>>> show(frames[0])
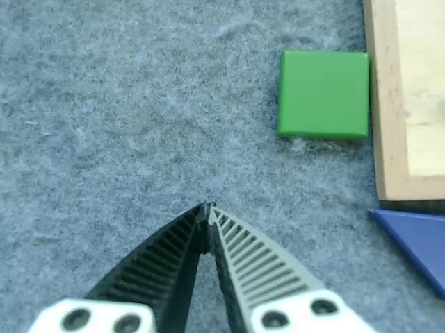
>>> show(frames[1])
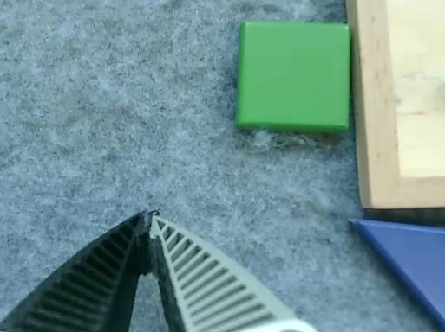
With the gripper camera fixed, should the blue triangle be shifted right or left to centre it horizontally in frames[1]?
left
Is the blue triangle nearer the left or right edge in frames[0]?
right
